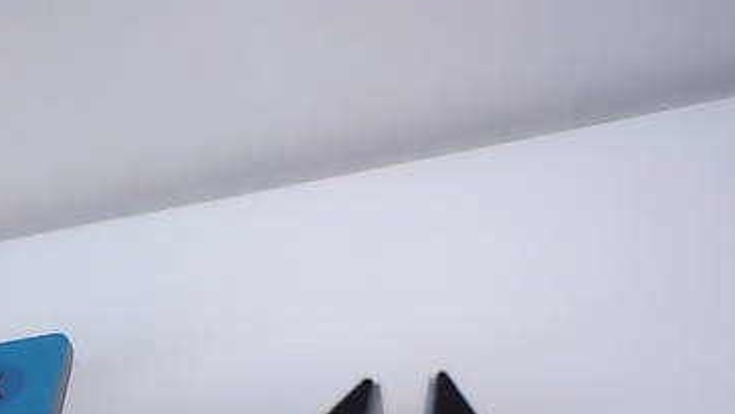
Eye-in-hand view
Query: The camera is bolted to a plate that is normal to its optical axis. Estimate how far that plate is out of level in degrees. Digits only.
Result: 66
